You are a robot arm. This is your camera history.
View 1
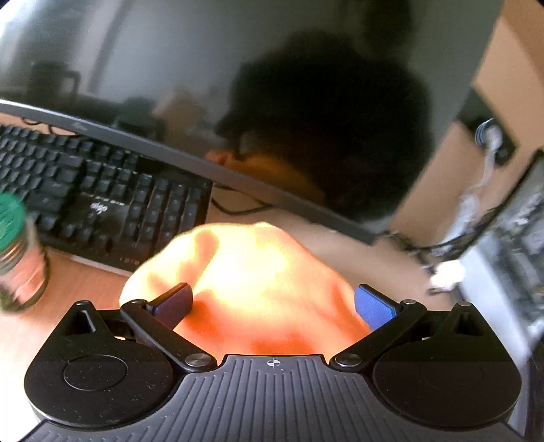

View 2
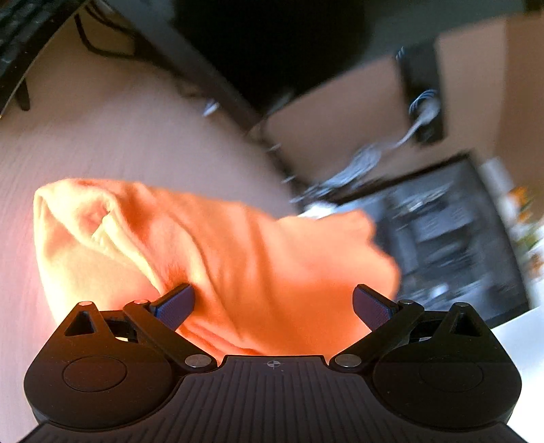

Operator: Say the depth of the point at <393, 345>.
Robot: 6.5 cm
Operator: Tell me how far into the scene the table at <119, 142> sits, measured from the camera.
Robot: 18.1 cm
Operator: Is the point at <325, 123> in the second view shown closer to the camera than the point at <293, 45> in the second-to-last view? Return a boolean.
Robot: false
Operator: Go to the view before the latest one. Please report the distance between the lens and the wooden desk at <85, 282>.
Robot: 18.9 cm
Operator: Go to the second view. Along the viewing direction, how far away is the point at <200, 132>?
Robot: 29.4 cm
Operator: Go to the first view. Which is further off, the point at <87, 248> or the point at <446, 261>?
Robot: the point at <446, 261>
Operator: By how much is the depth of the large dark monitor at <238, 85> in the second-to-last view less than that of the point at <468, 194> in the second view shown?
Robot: 19.5 cm
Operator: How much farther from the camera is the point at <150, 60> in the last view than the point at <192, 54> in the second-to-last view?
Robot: 5.4 cm
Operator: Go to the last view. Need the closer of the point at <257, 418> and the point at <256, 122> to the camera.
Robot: the point at <257, 418>
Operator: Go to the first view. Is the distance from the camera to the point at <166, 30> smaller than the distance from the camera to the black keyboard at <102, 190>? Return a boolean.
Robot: true
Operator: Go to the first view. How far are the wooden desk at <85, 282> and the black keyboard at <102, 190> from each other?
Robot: 9.6 cm
